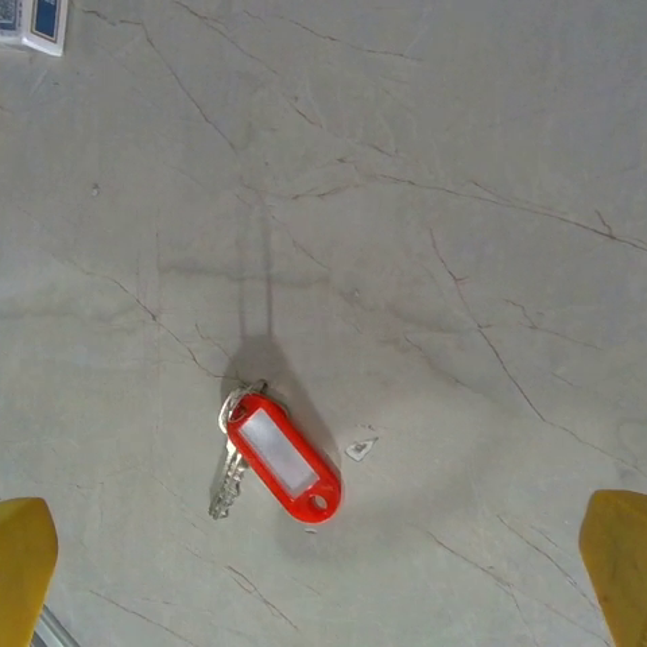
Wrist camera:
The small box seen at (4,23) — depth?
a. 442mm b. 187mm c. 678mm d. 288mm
b
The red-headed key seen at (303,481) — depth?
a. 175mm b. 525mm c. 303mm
a
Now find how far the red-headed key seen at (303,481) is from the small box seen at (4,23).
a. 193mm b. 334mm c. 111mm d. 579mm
a
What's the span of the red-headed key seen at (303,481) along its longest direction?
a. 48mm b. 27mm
a
